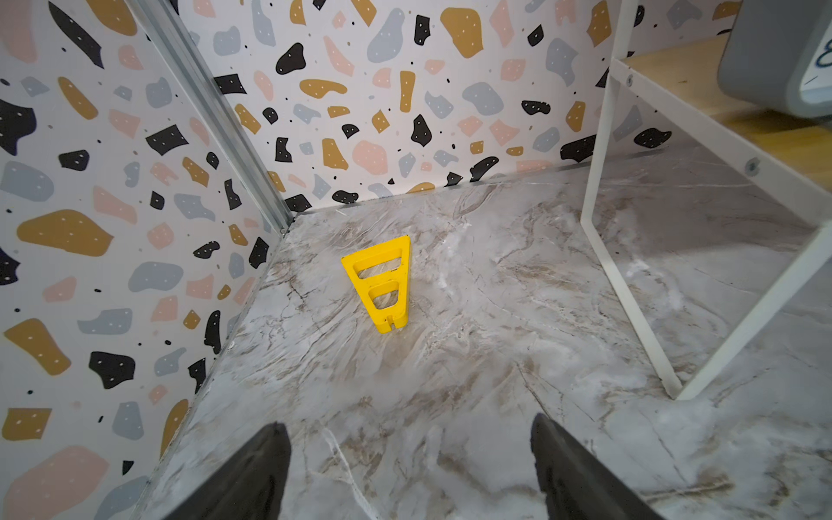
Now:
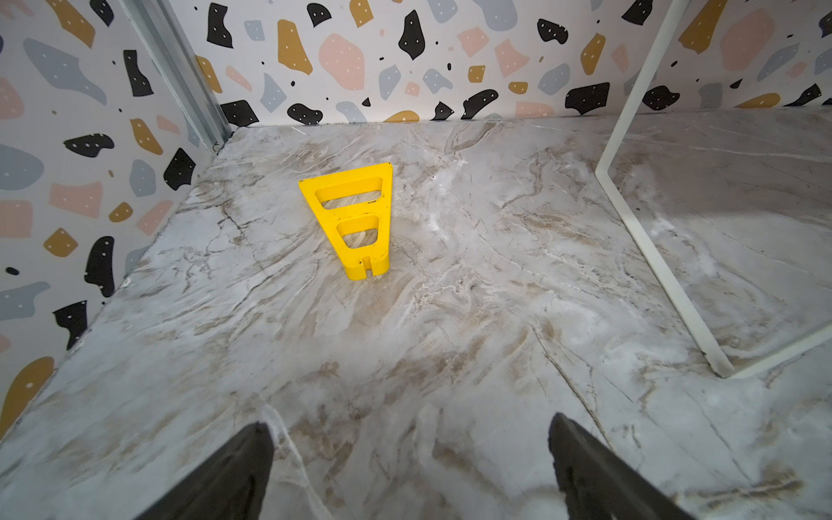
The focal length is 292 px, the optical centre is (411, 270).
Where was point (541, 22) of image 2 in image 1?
[524, 103]
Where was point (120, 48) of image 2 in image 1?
[222, 181]
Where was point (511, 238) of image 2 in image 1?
[504, 289]
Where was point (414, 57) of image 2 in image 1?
[424, 145]
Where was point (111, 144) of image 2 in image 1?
[218, 246]
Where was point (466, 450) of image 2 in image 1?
[461, 459]
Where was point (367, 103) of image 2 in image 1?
[391, 182]
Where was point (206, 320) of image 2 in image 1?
[283, 369]
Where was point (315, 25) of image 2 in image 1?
[348, 137]
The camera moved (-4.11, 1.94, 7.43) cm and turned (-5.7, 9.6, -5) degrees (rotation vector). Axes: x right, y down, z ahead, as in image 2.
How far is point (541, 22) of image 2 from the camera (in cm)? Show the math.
Match in image 1: (524, 103)
Lens distortion: small, but non-square pixels can throw off triangulation
Depth by eye ≈ 34.7 cm
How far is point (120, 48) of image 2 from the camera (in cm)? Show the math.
Match in image 1: (222, 181)
Lens distortion: small, but non-square pixels can throw off triangulation
Depth by eye ≈ 31.5 cm
